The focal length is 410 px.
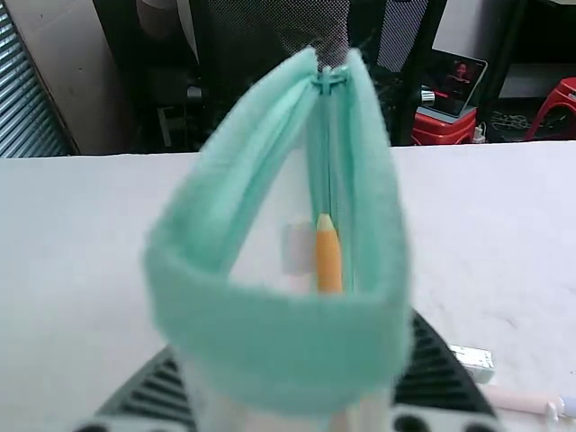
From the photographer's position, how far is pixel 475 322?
0.995ft

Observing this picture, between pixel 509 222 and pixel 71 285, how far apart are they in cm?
39.7

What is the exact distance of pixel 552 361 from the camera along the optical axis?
0.912 ft

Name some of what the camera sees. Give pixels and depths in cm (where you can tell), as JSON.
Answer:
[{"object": "yellow pencil", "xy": [328, 261]}, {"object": "pouch", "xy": [271, 342]}, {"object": "pale pink pen", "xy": [531, 401], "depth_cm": 24.9}]

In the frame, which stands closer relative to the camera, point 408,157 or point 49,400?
point 49,400

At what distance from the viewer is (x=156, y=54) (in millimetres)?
1035

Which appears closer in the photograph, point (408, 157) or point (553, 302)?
point (553, 302)

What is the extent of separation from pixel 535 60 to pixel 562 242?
145.2 cm

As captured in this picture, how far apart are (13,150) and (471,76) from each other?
1.12m

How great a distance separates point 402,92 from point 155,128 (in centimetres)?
73.2

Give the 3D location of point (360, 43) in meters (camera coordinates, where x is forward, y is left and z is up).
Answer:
(0.729, -0.126, 0.309)

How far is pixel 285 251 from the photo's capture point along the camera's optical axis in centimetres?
35.6

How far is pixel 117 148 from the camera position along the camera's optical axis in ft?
3.14

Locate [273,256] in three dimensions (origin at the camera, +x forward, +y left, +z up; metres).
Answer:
(0.349, 0.014, -0.034)

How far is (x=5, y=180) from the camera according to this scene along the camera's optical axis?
433 millimetres

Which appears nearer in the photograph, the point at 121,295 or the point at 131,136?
the point at 121,295

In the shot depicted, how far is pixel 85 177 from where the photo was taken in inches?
17.32

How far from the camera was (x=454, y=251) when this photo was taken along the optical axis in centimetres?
36.4
